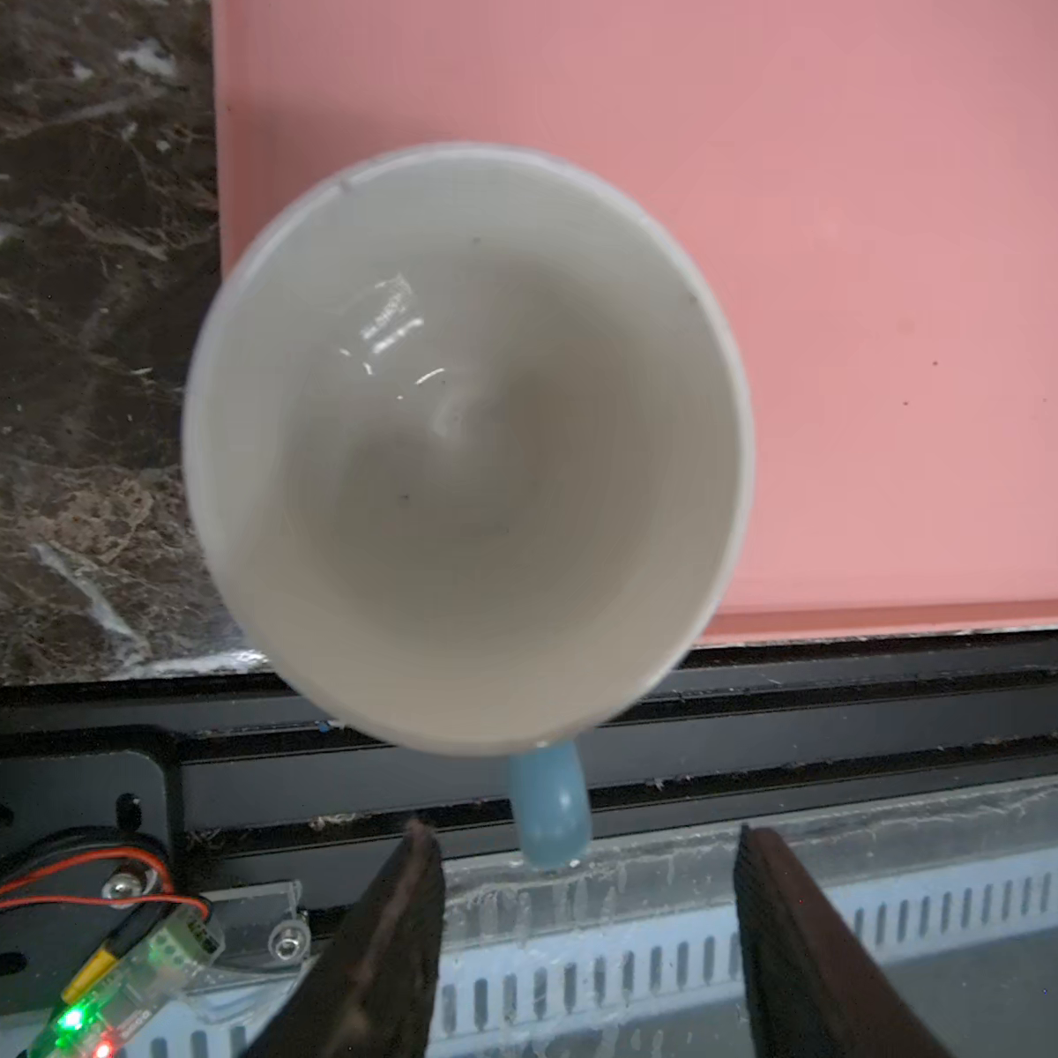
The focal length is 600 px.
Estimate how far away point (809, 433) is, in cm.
21.6
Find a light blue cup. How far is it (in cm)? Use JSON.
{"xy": [471, 439], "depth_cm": 17.2}
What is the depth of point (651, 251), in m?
0.092
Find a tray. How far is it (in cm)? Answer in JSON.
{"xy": [984, 274], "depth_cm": 22.6}
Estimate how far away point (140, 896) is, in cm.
16.5
